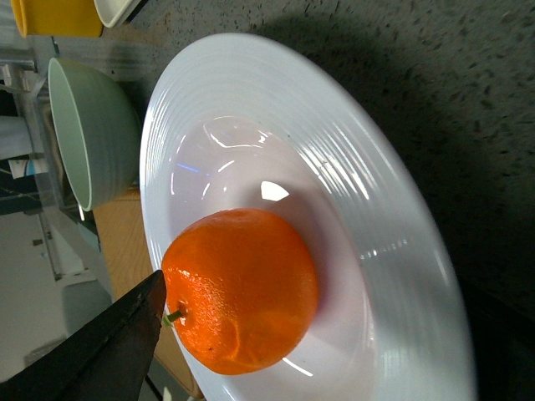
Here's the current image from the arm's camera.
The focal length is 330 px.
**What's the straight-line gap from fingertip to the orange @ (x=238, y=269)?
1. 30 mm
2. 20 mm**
1. 30 mm

